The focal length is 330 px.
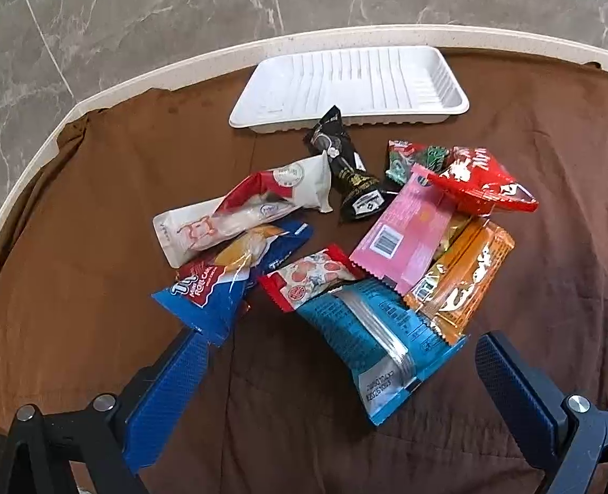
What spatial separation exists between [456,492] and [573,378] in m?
0.115

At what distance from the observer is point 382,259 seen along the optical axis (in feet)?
0.658

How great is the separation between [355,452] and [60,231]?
43.0 centimetres

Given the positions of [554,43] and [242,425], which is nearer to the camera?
[242,425]

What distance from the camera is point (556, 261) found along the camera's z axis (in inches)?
8.30

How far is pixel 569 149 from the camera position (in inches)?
10.78

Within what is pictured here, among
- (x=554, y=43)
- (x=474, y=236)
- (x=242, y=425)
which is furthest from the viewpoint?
(x=554, y=43)

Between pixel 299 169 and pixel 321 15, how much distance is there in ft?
1.045

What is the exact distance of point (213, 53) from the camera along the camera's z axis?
45.6cm

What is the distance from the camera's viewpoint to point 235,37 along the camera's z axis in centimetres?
43.7

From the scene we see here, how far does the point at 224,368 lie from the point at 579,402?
0.705 ft

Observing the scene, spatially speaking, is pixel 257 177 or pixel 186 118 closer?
pixel 257 177

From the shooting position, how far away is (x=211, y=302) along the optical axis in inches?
8.02

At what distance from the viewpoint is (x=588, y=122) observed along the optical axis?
0.294m

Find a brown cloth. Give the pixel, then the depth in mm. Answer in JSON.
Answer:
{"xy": [563, 218], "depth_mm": 231}

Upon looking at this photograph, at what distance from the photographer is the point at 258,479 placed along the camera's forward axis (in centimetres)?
17.1

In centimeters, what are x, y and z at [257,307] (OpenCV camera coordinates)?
(-3.5, 4.6, 24.3)

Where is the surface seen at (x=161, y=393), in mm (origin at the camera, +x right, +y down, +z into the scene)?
(-40, 40, 78)
